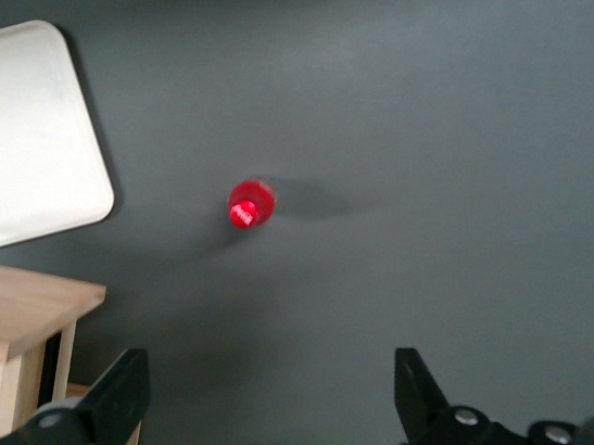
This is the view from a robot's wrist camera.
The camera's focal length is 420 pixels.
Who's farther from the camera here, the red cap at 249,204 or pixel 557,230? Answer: pixel 557,230
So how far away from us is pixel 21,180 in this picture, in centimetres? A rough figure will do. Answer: 57 cm
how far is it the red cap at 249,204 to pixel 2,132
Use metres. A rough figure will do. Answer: 0.39 m
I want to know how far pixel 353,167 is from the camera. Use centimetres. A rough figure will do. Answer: 58 cm
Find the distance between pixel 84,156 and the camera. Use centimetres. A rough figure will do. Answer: 57 cm
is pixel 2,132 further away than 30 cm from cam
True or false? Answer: true
